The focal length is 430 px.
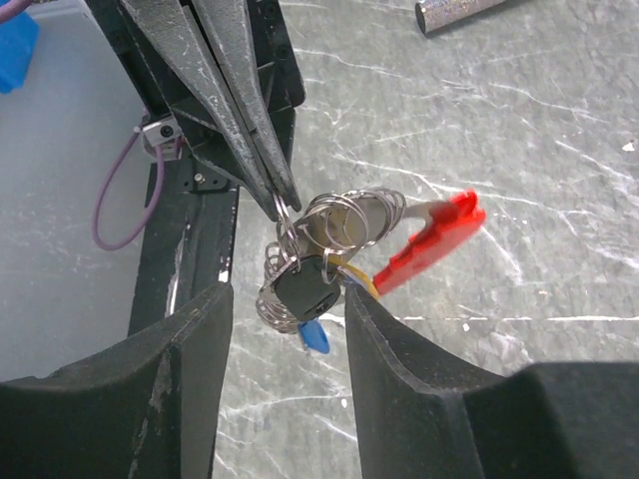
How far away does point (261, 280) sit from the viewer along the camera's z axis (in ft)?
1.624

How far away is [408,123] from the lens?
20.68 inches

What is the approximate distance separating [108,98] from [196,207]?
251mm

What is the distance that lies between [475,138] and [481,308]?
0.645 feet

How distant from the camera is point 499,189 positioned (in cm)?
47.7

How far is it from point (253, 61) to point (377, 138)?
394 mm

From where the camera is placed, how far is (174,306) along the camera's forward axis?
499mm

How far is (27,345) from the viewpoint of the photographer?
52.1 centimetres

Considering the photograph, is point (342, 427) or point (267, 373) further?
point (267, 373)

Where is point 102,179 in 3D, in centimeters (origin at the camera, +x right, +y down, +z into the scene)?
(-29.9, -8.3, 58.2)

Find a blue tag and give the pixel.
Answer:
(314, 336)

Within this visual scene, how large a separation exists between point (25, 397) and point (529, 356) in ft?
1.476

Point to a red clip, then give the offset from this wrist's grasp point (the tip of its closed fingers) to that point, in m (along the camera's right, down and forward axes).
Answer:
(425, 239), offset (0.057, -0.018, 0.041)

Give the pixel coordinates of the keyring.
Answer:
(341, 226)

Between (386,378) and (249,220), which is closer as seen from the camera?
(386,378)

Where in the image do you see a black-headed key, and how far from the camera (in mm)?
(305,289), 148 mm

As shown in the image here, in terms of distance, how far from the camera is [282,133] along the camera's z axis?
7.51 inches

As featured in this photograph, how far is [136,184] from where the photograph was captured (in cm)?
56.8

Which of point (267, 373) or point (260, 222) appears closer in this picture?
point (267, 373)

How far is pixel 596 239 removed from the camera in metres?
0.442

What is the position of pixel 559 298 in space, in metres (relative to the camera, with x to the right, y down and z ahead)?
(0.234, 0.058, 0.430)
